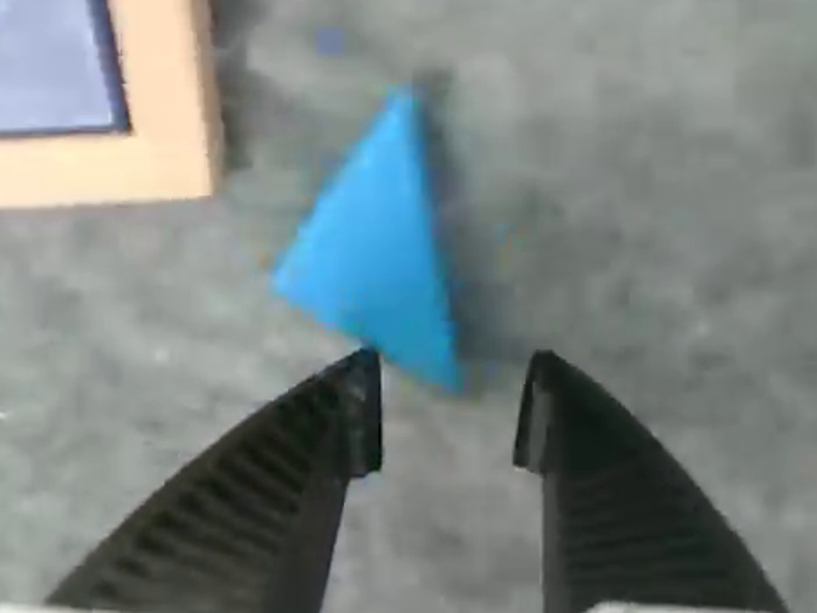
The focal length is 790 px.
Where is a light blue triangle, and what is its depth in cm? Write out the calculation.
Pixel: (377, 252)
Endpoints: (282, 253), (438, 237)
Span in the image = √((438 - 282)² + (253 - 237)²) = 157 px
Real span ≈ 2.3 cm
Distance = focal length × real span / span in the image = 790 × 2.3 / 157 = 11.6 cm
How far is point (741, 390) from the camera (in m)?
0.129
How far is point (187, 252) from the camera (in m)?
0.121
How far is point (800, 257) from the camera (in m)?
0.120
